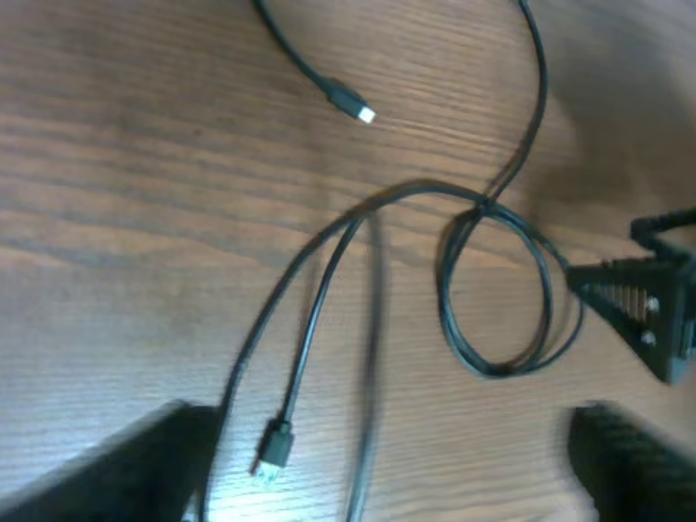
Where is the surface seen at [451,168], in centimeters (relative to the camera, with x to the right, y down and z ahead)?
(7.0, -6.2, 31.2)

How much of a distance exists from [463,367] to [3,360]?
0.248 metres

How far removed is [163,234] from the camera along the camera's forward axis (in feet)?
0.819

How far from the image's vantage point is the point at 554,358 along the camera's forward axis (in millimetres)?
333

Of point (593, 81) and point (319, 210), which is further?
point (593, 81)

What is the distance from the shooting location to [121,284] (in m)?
0.242

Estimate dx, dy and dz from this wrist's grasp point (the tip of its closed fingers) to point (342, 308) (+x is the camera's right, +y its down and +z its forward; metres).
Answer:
(-0.011, -0.006, 0.187)

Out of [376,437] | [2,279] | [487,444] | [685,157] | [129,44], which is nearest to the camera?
[2,279]

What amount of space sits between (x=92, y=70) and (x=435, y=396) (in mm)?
264

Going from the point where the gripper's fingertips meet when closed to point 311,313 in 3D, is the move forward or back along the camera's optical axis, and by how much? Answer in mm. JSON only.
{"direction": "forward", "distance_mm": 179}

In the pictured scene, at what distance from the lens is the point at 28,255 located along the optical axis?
230mm

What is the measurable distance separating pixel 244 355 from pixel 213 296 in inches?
1.42

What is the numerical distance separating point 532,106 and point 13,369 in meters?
0.350

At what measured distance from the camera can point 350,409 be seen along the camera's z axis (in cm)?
28.2

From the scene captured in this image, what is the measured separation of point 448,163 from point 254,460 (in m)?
0.216

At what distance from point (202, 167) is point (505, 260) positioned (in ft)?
0.675

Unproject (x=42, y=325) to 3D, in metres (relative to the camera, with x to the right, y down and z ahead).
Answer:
(-0.140, 0.030, 0.231)

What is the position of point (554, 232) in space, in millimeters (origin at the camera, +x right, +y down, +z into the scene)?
(156, -21, 342)

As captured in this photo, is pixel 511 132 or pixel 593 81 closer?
pixel 511 132

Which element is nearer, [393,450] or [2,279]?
[2,279]

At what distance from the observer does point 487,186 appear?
12.68 inches

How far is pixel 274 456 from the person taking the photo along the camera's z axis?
0.862 feet

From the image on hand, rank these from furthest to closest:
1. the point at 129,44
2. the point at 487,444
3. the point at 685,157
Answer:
the point at 685,157, the point at 487,444, the point at 129,44

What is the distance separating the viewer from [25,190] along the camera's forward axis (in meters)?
0.230

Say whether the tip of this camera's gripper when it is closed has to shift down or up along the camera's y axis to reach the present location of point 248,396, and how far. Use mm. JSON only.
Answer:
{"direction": "down", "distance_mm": 40}

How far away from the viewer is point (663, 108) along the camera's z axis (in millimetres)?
392

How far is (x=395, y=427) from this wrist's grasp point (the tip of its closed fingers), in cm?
21.0
